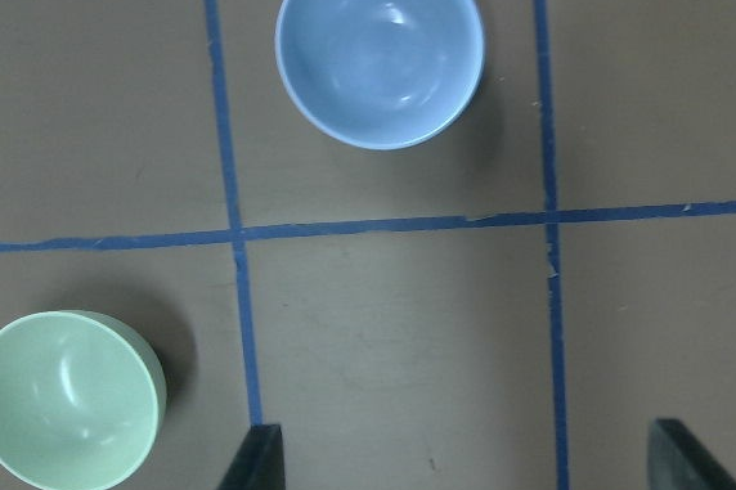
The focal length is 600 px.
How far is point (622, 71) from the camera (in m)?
0.440
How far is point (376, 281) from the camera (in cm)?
46.2
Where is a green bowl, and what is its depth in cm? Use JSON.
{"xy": [81, 378], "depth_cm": 46.6}
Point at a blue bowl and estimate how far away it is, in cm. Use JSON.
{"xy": [378, 35], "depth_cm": 43.0}
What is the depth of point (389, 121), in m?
0.428
